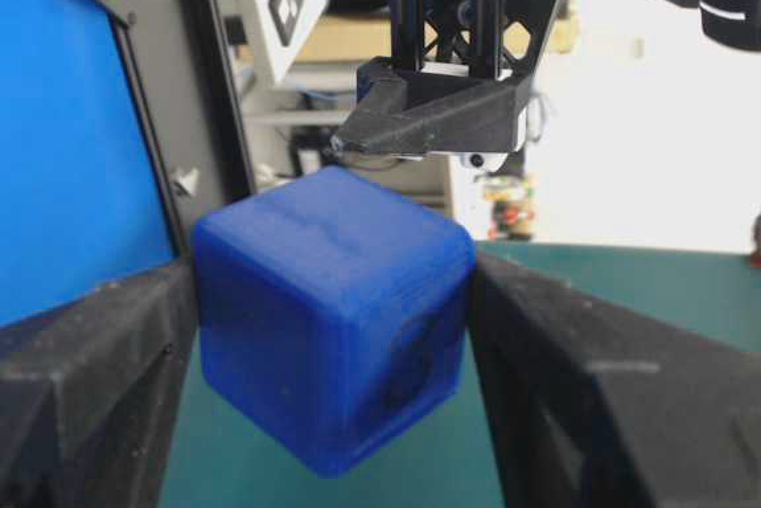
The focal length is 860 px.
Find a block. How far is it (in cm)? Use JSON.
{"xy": [332, 319], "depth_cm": 13.0}
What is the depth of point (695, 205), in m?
2.58
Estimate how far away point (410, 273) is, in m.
0.14
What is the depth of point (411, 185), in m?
2.65
